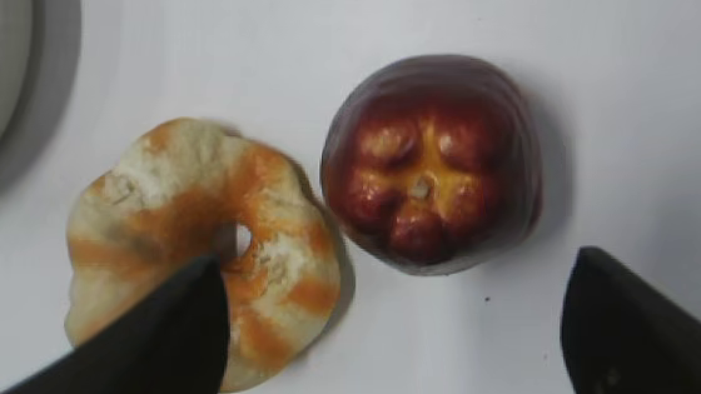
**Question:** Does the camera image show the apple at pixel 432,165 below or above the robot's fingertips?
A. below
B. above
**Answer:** B.

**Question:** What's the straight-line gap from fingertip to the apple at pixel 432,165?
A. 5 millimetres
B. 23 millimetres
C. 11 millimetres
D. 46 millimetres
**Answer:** D.

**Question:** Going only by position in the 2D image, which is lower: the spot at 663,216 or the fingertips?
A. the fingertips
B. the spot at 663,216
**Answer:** A.

